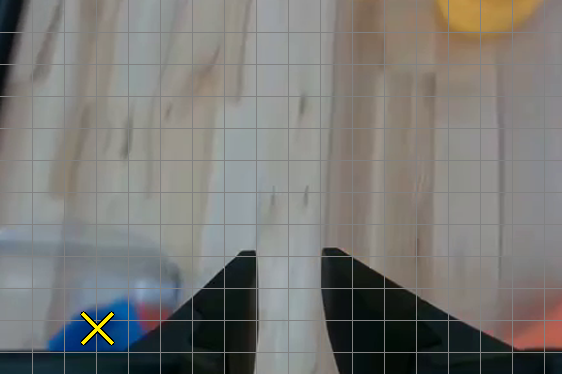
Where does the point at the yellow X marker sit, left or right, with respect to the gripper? left
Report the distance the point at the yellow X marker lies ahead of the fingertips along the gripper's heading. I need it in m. 0.139m forward.
